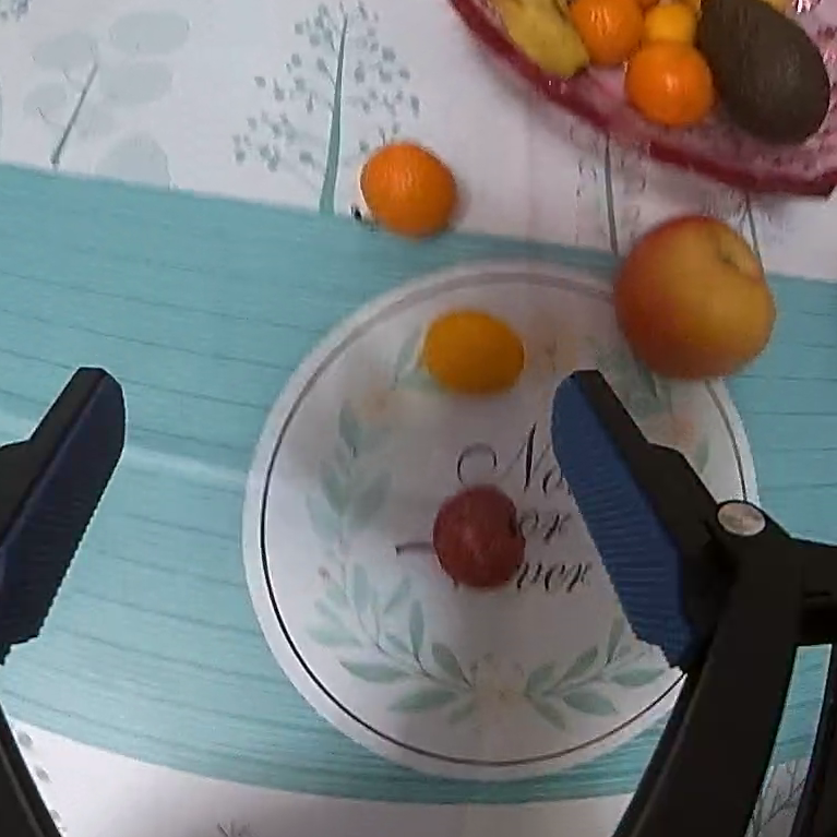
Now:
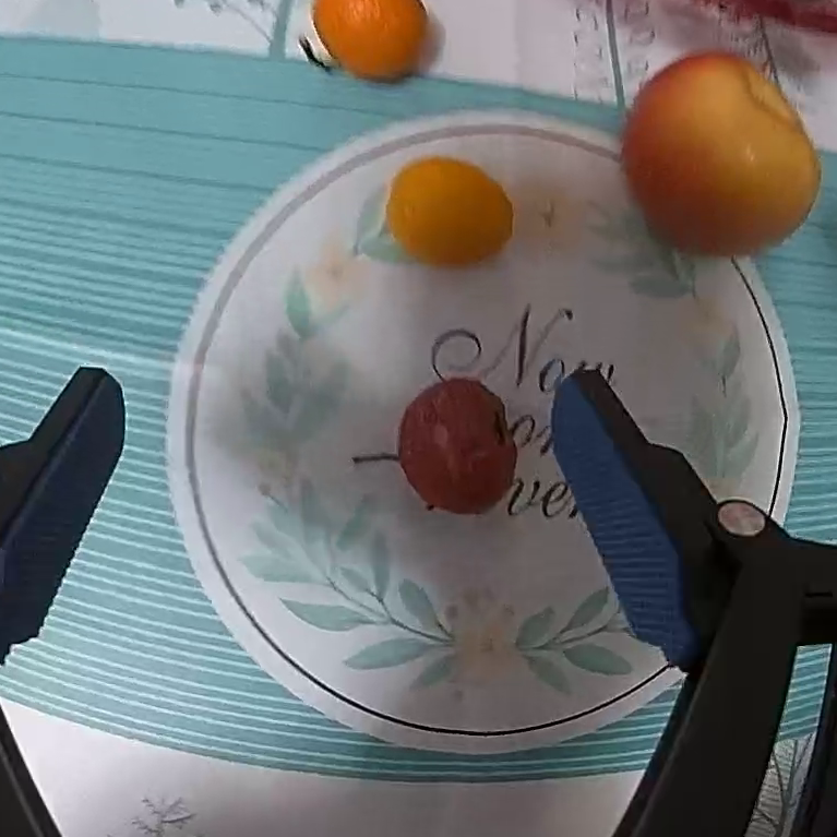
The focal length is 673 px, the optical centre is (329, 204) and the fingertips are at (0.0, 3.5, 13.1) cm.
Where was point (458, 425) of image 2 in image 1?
[480, 523]
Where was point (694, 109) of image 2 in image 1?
[673, 261]
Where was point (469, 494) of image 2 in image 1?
[488, 576]
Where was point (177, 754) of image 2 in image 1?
[241, 786]
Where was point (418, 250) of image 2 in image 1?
[447, 382]
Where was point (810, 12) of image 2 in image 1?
[772, 177]
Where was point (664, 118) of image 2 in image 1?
[649, 267]
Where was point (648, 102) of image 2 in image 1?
[637, 253]
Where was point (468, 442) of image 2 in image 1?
[487, 536]
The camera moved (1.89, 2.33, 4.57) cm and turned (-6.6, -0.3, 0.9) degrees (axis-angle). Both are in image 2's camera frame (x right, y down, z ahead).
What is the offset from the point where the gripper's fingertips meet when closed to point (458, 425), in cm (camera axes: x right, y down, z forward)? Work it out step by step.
Same point in image 1: (480, 523)
Lens distortion: too large to triangulate
Depth ≈ 15.5 cm
Right of the camera ≈ 3.1 cm
Down from the camera ≈ 5.3 cm
From the fingertips = (right, down, depth) - fingertips = (3.1, 5.3, 15.5) - (0.0, 3.5, 13.1) = (3.1, 1.8, 2.4) cm
Would closing now pinch that exact spot? no
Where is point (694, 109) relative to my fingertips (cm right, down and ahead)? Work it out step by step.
Same point in image 1: (673, 261)
Lens distortion: too large to triangulate
Depth ≈ 17.0 cm
Right of the camera ≈ 10.4 cm
Down from the camera ≈ -2.7 cm
From the fingertips = (right, down, depth) - fingertips = (10.4, -2.7, 17.0) - (0.0, 3.5, 13.1) = (10.4, -6.2, 3.9) cm
Would closing now pinch that exact spot? no
